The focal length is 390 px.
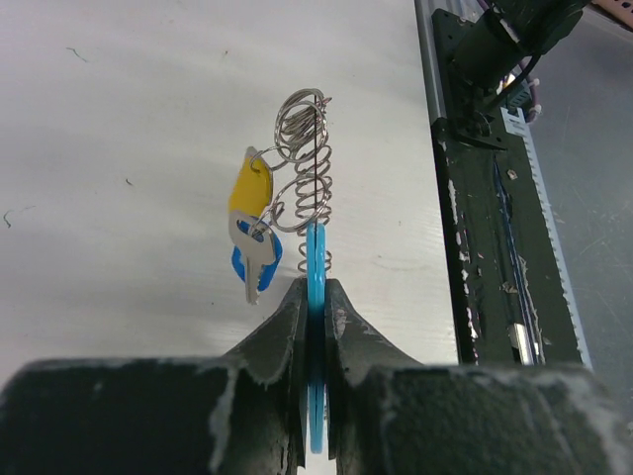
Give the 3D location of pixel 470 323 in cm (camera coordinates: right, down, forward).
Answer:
(11.7, 6.9, 30.6)

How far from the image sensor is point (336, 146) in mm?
331

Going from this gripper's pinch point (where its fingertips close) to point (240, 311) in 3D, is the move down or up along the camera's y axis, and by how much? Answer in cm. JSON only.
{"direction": "down", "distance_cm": 2.8}

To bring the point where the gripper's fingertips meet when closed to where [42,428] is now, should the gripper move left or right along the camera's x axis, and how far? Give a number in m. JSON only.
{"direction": "left", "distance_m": 0.020}

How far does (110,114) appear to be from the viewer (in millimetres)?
266

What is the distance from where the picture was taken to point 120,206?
0.24m

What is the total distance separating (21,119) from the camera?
0.24 metres

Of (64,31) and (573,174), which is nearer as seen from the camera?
(64,31)

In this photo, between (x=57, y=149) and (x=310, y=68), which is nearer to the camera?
(x=57, y=149)

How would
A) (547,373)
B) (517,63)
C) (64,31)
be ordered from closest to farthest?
(547,373) < (64,31) < (517,63)

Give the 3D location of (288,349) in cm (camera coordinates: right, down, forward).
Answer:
(-0.7, 2.4, 8.2)

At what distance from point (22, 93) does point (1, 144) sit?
42mm

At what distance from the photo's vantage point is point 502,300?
12.90 inches

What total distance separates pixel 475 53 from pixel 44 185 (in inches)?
15.72

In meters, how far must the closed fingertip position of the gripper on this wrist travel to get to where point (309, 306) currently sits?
0.03

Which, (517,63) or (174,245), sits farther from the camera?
(517,63)

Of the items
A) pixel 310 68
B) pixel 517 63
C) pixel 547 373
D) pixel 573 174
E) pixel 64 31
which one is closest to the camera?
pixel 547 373

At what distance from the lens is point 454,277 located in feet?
1.05

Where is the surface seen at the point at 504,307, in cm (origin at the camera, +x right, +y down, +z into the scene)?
(15.4, 6.0, 32.5)

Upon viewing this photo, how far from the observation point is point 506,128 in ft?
1.41

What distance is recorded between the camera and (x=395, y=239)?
0.31 m

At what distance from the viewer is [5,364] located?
0.19 meters

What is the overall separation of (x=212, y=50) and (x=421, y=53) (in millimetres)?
245

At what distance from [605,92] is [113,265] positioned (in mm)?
672

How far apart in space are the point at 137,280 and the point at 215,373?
8.61 inches

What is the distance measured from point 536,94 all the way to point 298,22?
0.31 meters

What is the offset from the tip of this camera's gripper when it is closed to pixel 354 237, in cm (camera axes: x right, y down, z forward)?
(2.7, -1.8, 15.0)
